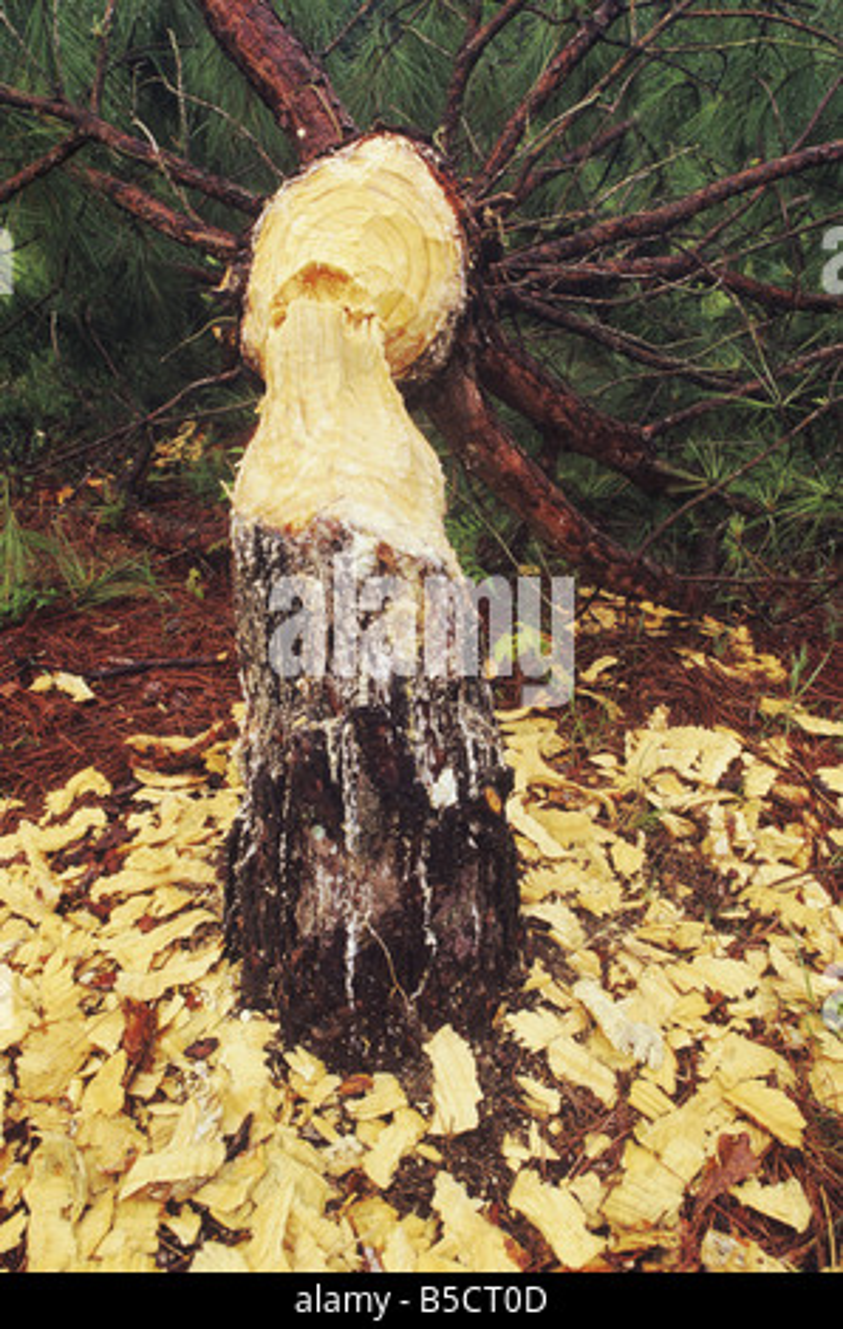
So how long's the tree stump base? 16.9 inches
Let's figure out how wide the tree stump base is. 8.5 inches
